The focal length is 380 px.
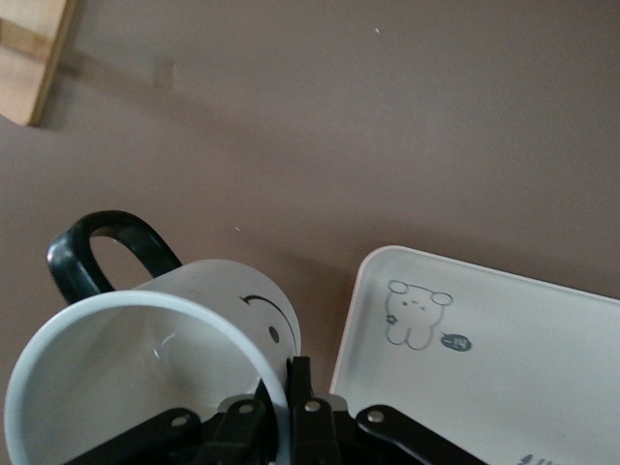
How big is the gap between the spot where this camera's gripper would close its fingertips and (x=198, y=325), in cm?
6.7

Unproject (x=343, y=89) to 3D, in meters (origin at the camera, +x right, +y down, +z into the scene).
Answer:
(0.028, -0.134, 0.341)

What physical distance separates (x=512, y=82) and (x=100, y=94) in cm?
40.5

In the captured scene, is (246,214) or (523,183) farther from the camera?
(246,214)

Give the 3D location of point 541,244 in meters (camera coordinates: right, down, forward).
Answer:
(0.196, 0.007, 0.321)

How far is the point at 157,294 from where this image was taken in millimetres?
114

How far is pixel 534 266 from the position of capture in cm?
32.4

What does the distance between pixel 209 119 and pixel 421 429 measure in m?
0.347

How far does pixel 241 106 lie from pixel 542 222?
29.3 cm

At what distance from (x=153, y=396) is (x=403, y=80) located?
0.304 m

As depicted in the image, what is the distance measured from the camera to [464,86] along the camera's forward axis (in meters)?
0.317

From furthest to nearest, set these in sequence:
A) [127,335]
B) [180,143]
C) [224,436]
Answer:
[180,143] → [127,335] → [224,436]

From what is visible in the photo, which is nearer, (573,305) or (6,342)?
(573,305)

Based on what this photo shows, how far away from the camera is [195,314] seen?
114mm

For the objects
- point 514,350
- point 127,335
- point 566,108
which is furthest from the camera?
point 514,350

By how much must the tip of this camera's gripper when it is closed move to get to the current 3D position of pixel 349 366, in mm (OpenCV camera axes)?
(46, 68, 211)

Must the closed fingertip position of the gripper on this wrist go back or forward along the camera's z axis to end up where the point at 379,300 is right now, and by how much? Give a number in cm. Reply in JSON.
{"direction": "forward", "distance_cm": 19.5}

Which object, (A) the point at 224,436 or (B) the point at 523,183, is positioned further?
(B) the point at 523,183

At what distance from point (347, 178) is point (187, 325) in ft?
0.676

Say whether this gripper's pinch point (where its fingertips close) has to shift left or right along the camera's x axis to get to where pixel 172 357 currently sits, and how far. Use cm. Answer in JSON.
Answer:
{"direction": "left", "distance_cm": 6.5}

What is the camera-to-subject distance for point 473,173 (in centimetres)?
32.5

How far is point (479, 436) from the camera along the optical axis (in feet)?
1.165

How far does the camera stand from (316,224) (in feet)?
1.197

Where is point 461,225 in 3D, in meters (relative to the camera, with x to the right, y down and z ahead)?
(0.132, -0.010, 0.334)

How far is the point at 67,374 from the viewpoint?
13.9 centimetres

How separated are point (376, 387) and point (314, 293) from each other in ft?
0.369

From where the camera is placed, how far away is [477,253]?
0.334 m
